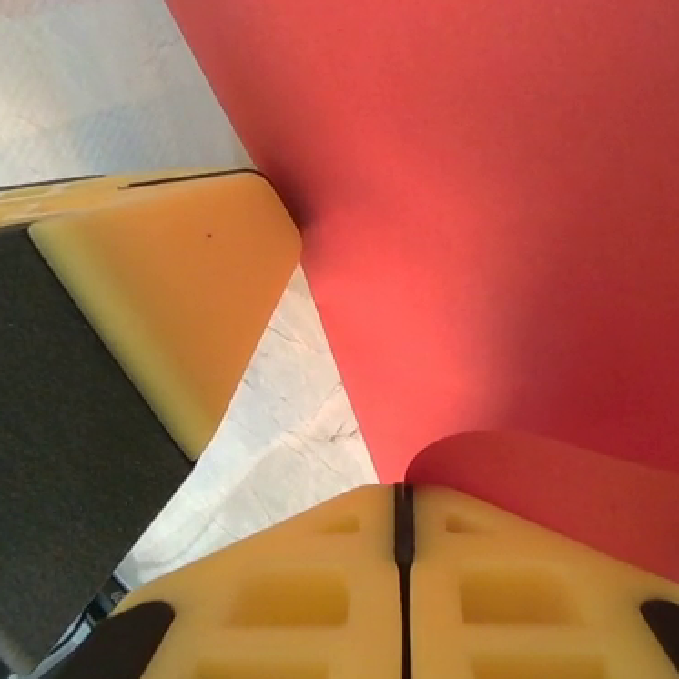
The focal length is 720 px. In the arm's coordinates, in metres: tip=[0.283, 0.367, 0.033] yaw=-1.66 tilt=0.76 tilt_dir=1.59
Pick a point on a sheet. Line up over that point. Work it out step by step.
Sheet: at (585, 142)
Spot straight below the gripper: (476, 460)
Gap right in the picture ≈ 0.009 m
Gap up in the picture ≈ 0.049 m
Picture right, in the arm's axes = (cos(yaw), sin(yaw)) = (cos(-1.66), sin(-1.66)) = (-0.089, -0.996)
Picture up, in the arm's axes = (-sin(yaw), cos(yaw)) = (0.996, -0.089)
Move = gap right × picture right + gap up × picture up = 0.009 × (-0.089, -0.996) + 0.049 × (0.996, -0.089) = (0.048, -0.013) m
Goal = tip + move = (0.283, 0.367) + (0.048, -0.013) = (0.331, 0.354) m
Length of the move = √(0.048² + (-0.013)²) = 0.050 m
Lined up before moving (within 0.02 m)? 0.050 ≥ 0.02, so no
